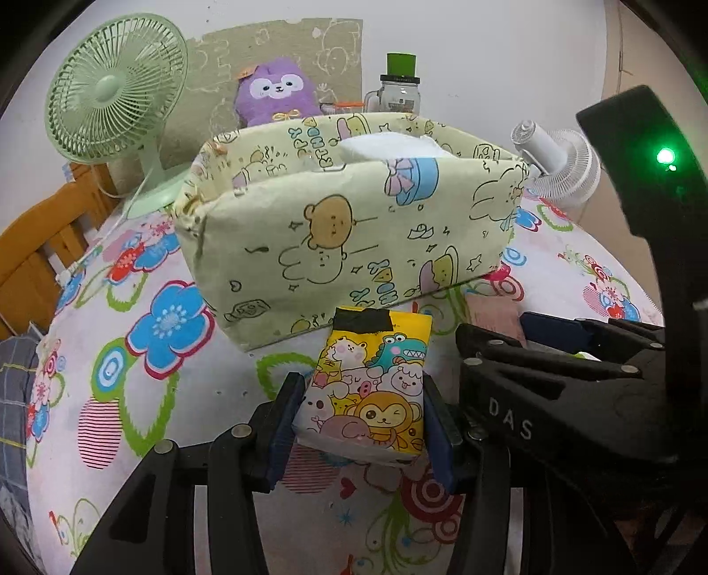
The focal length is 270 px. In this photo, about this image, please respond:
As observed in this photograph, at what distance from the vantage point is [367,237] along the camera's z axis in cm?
11.8

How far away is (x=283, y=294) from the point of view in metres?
0.124

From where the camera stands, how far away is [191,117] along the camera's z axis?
35.4 cm

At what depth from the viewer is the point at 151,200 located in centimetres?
30.3

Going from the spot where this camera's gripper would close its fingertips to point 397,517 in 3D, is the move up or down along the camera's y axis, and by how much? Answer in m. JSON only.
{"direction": "down", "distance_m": 0.062}

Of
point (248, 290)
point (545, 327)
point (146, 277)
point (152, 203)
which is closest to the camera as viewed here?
point (248, 290)

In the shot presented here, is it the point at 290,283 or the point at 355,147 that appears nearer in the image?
the point at 290,283

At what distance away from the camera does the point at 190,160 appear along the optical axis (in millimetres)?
417

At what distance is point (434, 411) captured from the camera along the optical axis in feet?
0.289

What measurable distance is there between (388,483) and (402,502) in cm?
1.2

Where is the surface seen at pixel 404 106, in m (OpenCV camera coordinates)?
(0.085, -0.359, 0.379)

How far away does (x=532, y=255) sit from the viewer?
0.730ft

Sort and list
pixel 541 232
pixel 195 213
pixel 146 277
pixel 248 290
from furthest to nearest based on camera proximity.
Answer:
pixel 541 232 → pixel 146 277 → pixel 248 290 → pixel 195 213

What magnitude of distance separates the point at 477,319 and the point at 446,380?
0.053 m

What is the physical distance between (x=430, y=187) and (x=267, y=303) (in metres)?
0.093

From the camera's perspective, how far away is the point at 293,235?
0.331ft

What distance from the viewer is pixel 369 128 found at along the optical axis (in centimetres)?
21.4

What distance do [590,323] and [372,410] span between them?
0.133m

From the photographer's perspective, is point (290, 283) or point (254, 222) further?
point (290, 283)

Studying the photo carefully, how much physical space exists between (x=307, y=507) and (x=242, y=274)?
11.0cm

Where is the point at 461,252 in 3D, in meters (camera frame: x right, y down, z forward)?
(0.065, -0.035, 0.158)

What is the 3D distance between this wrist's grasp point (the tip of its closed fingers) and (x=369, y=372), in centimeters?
2.3

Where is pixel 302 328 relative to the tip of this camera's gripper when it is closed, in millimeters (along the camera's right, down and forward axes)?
(-31, -23, 25)

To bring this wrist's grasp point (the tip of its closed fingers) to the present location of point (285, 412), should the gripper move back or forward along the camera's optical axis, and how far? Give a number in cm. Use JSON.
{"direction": "back", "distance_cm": 4.2}

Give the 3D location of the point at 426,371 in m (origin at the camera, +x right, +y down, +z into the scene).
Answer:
(0.040, 0.035, 0.149)

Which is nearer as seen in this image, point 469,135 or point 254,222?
point 254,222
